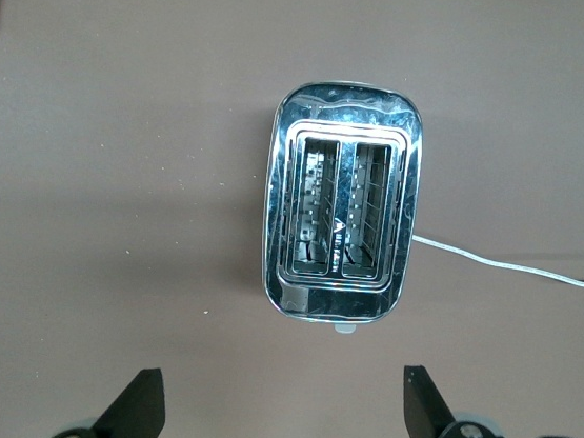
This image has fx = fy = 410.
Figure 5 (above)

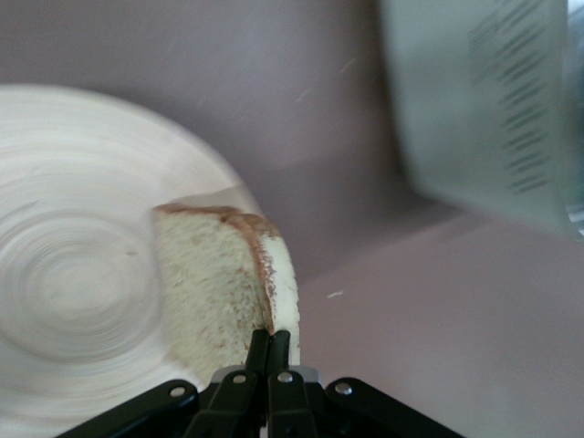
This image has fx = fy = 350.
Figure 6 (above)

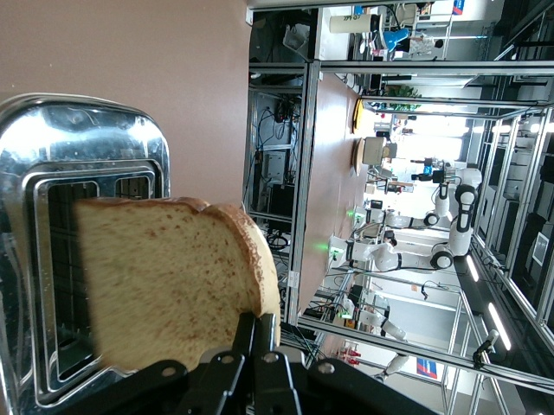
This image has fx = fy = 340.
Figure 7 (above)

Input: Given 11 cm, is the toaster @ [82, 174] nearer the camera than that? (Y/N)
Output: N.
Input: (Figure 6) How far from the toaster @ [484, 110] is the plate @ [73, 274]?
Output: That's roughly 30.1 cm.
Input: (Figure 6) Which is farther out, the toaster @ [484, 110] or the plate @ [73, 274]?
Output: Looks like the plate.
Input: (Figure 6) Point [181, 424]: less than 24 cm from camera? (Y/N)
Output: Y.
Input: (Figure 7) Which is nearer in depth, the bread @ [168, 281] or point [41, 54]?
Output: That's the bread @ [168, 281].
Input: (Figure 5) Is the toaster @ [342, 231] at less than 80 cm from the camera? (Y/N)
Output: Y.
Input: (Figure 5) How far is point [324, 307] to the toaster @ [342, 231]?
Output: Around 8.5 cm, point to point.
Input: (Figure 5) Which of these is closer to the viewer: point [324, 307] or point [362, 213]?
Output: Point [324, 307] is in front.
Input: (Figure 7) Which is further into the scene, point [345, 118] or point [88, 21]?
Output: Point [345, 118] is further away.
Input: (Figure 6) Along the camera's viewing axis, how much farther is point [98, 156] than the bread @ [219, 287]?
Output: by 5.7 cm
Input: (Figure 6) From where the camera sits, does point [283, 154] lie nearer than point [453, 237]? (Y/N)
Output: Y.
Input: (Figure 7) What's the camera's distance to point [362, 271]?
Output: Around 206.9 cm.
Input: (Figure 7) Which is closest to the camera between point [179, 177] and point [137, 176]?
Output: That would be point [137, 176].
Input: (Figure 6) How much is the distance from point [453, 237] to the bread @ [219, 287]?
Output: They're about 28.3 cm apart.
